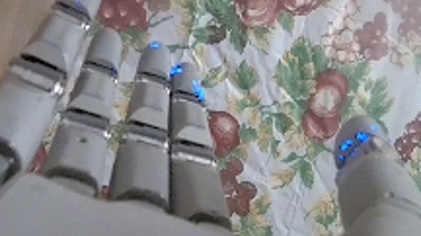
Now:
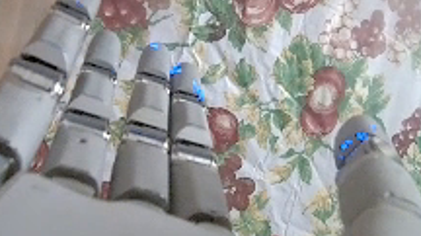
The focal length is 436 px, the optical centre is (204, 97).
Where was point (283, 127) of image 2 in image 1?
[285, 131]
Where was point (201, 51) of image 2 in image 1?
[202, 53]
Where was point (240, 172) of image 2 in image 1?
[241, 176]
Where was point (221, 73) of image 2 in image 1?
[222, 76]
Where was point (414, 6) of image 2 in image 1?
[417, 8]
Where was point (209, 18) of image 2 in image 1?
[210, 20]
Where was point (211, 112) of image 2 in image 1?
[212, 115]
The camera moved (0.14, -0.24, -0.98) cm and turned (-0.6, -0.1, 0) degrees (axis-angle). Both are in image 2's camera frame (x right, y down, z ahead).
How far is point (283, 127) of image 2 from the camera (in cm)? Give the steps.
In image 1: (285, 131)
Lens distortion: small
Without the rotation = (285, 131) rotated by (0.6, 0.1, 0) degrees = (286, 126)
Disparity in x = 286 − 283 = 3 px, too small to triangulate
Depth by eye ≈ 62.3 cm
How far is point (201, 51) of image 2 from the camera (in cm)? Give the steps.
In image 1: (202, 53)
Lens distortion: small
Without the rotation = (202, 53) rotated by (0.6, 0.1, 0) degrees = (203, 48)
Disparity in y = 48 − 51 = -3 px, too small to triangulate
Depth by eye ≈ 59.1 cm
